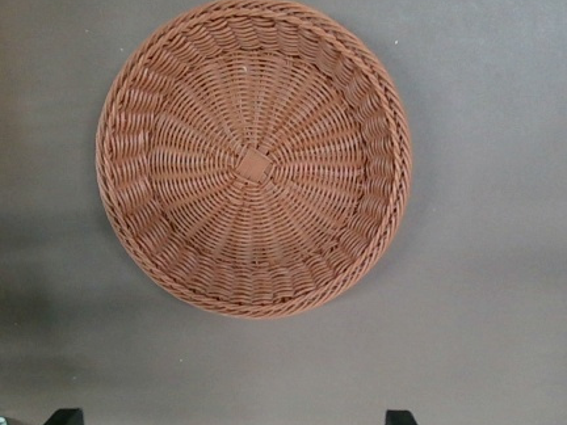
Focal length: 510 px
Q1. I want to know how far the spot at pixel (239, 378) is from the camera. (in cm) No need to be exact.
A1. 58 centimetres.

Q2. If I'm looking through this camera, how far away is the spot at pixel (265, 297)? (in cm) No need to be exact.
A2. 51 centimetres or so.

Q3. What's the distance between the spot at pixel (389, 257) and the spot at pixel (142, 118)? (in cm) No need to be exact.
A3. About 29 centimetres, straight-line.

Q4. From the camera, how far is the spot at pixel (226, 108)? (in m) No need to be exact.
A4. It's about 0.50 metres away.

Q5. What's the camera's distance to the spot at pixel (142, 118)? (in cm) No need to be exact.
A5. It's roughly 50 centimetres from the lens.

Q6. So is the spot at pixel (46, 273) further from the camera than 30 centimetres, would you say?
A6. yes

